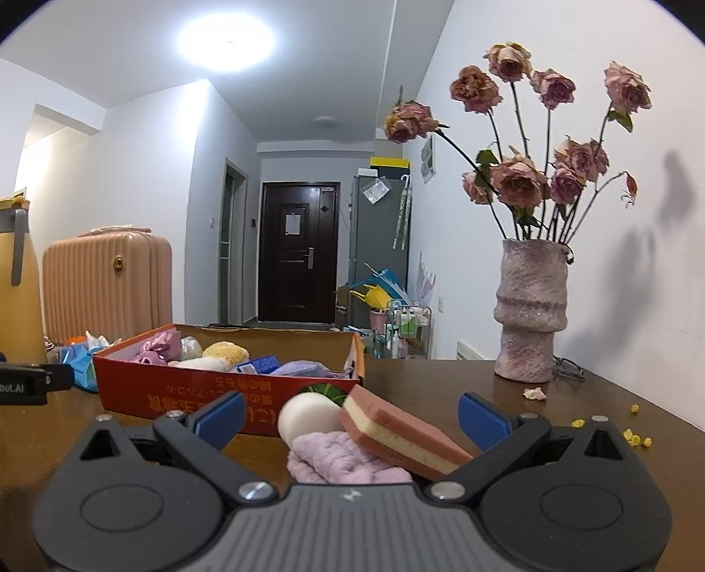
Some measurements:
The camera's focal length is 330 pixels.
Question: depth of the point at 301,230
Answer in m. Leave out the unit.
Answer: 4.68

Question: The point at 506,165 vs the point at 273,74, which is nearer the lens?
Answer: point at 506,165

Question: When you look at this picture and think about how far things are from the camera, which would you say is nearer, the point at 359,316 or the point at 451,100?
Answer: point at 451,100

Question: What's the z-distance of the point at 143,485 from the camera (m)? Leave out the unit.
Answer: 0.05

Question: What's the depth of the point at 220,145 in this frame (m)? Leave out the unit.
Answer: 2.99

Question: How far from the point at 273,74 is the point at 301,230 (m)? Leave out the unit.
Answer: 2.51

